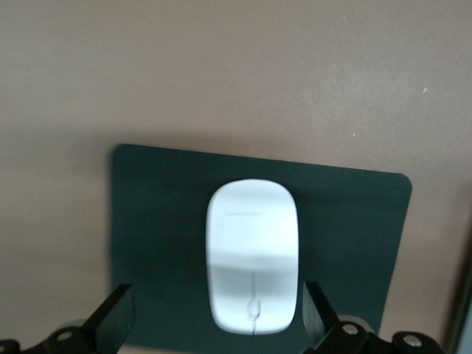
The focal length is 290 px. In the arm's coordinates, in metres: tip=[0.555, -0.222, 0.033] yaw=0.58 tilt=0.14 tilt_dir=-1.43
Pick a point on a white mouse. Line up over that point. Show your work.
White mouse: at (252, 250)
Spot straight below the gripper: (224, 269)
Gap right in the image: about 0.018 m
Gap up in the image: about 0.013 m
Image right, in the arm's axes = (cos(yaw), sin(yaw)) = (cos(0.58), sin(0.58)) = (0.836, 0.548)
Image up, in the arm's axes = (-sin(yaw), cos(yaw)) = (-0.548, 0.836)
Move = gap right * image right + gap up * image up = 0.018 * (0.836, 0.548) + 0.013 * (-0.548, 0.836) = (0.008, 0.021) m
New position = tip + move = (0.555, -0.222) + (0.008, 0.021) = (0.563, -0.201) m
Length of the move = sqrt(0.008^2 + 0.021^2) = 0.022 m
Lined up already (within 0.02 m)? 0.022 >= 0.02, so no
